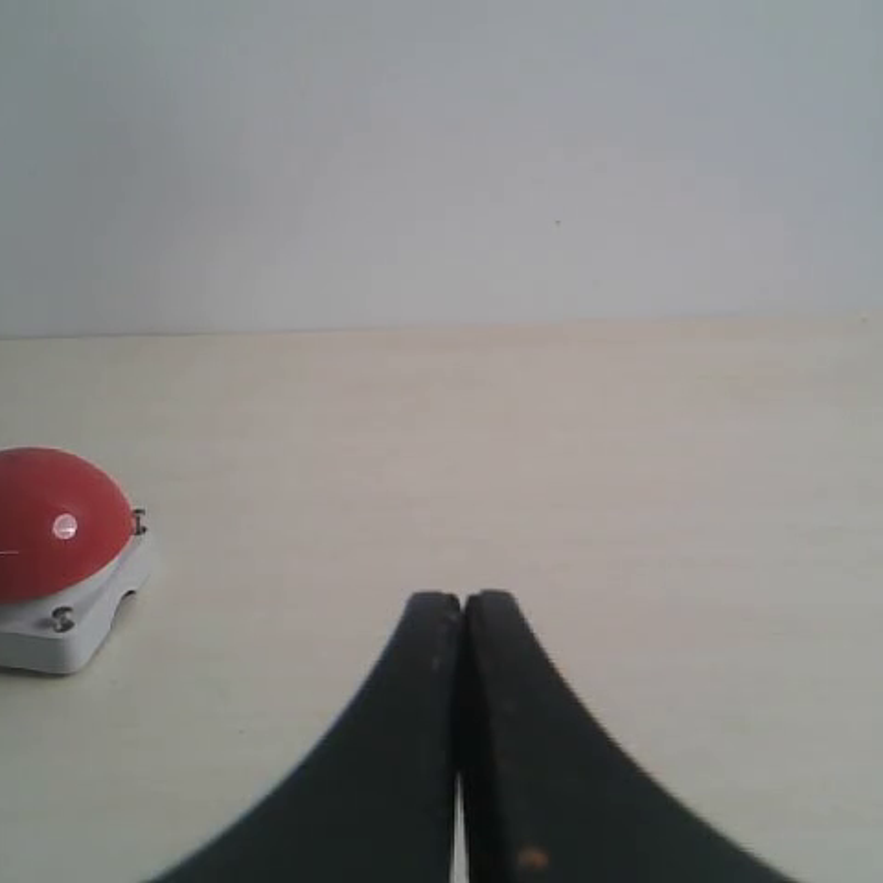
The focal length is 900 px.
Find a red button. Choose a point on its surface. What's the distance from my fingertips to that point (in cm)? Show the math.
Where the fingertips would meet: at (452, 646), depth: about 12.0 cm
Red button: at (15, 525), depth: about 38.1 cm
Forward = object depth - fingertip depth = 38.1 - 12.0 = 26.1 cm
Right of the fingertips: about -18.4 cm
Down from the fingertips: about 1.8 cm
Straight-line distance = sqrt(forward^2 + right^2 + down^2) = sqrt(26.1^2 + (-18.4)^2 + 1.8^2) = 32.0 cm
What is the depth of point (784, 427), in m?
0.561
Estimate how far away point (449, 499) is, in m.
0.508
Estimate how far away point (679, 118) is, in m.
0.620
